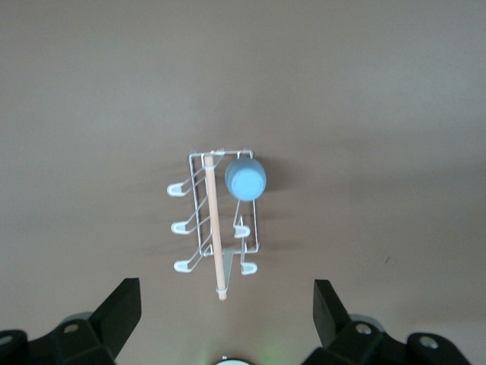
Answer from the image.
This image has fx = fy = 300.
Looking at this photo, what's the depth of the light-blue cup @ column 246, row 177?
(A) 28.7 cm
(B) 17.3 cm
(C) 78.4 cm
(D) 47.4 cm
-> D
What two moves in the plane normal to the approach direction would put the TCP in line with the light-blue cup @ column 246, row 177?
(A) right: 1.1 cm and up: 4.8 cm
(B) right: 1.1 cm and down: 4.8 cm
-> A
